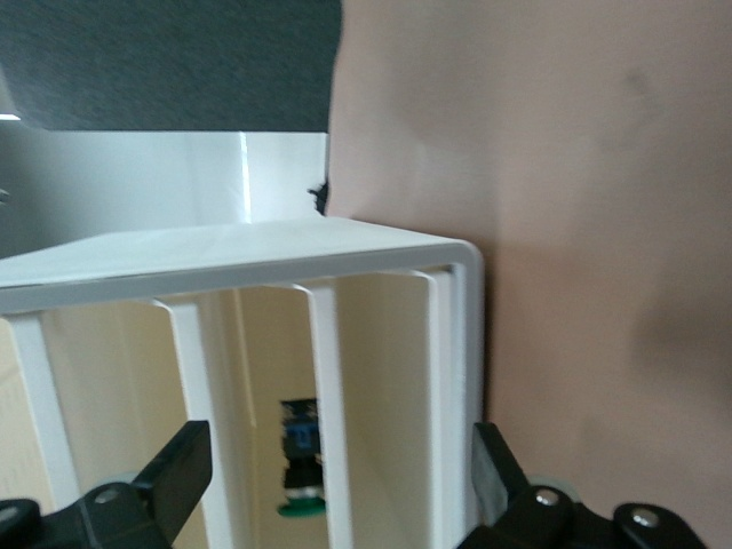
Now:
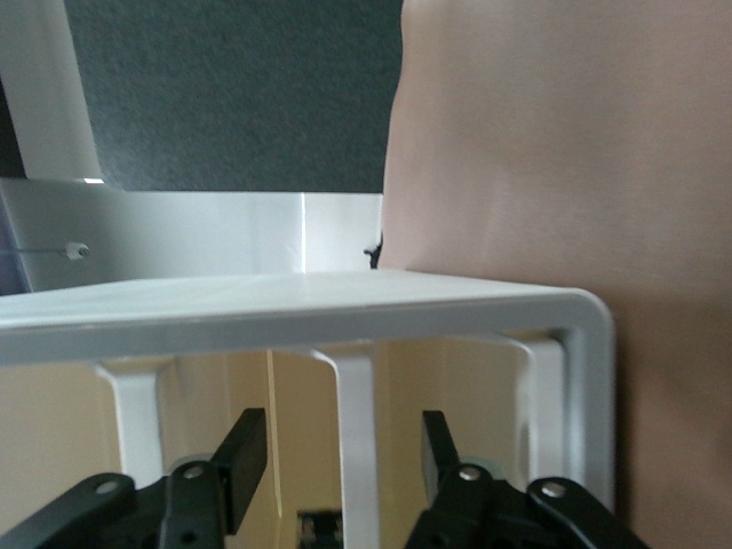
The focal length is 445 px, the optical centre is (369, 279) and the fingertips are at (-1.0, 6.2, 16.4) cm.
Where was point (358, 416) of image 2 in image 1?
[326, 325]
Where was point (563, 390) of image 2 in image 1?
[453, 304]
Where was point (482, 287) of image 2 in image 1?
[403, 238]
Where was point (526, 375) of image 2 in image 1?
[431, 295]
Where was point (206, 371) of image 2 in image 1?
[209, 300]
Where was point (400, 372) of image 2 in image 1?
[351, 298]
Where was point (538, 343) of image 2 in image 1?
[437, 274]
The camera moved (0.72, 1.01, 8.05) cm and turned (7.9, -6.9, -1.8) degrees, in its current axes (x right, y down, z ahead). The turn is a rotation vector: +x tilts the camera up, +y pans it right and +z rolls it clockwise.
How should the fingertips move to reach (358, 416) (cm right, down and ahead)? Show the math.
Same point in image 1: (326, 325)
Lens distortion: small
With the camera's turn undone = (326, 325) rotated by (-7.9, 6.9, 1.8) degrees = (377, 387)
Disparity in y = 387 - 416 = -29 px
Pixels from centre = 387 - 279 = 108 px
Depth = (focal length · move down - pixels from centre · move ahead) / disparity = (445 · 1.01 - 108 · 8.05) / (-29) = (449.45 - 869.4) / (-29) = -419.95 / (-29) = 14.5 cm
Right of the camera = (x - centre x) · depth / focal length = (358 - 369) · 14.5 / 445 = -0.4 cm
Down from the camera = (y - centre y) · depth / focal length = (416 - 279) · 14.5 / 445 = 4.5 cm
From the fingertips = (right, down, depth) - fingertips = (-0.4, 4.5, 14.5) - (-1.0, 6.2, 16.4) = (0.6, -1.7, -1.9) cm
Between the fingers? no
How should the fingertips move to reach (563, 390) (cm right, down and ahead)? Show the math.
Same point in image 1: (453, 304)
Lens distortion: small
With the camera's turn undone = (453, 304) rotated by (-7.9, 6.9, 1.8) degrees = (510, 372)
Disparity in x = 510 - 563 = -53 px
Pixels from centre = 510 - 369 = 141 px
Depth = (focal length · move right - pixels from centre · move ahead) / disparity = (445 · 0.72 - 141 · 8.05) / (-53) = (320.4 - 1135.05) / (-53) = -814.65 / (-53) = 15.4 cm
Right of the camera = (x - centre x) · depth / focal length = (563 - 369) · 15.4 / 445 = 6.7 cm
Down from the camera = (y - centre y) · depth / focal length = (390 - 279) · 15.4 / 445 = 3.8 cm
From the fingertips = (right, down, depth) - fingertips = (6.7, 3.8, 15.4) - (-1.0, 6.2, 16.4) = (7.7, -2.4, -1.0) cm
Between the fingers? no
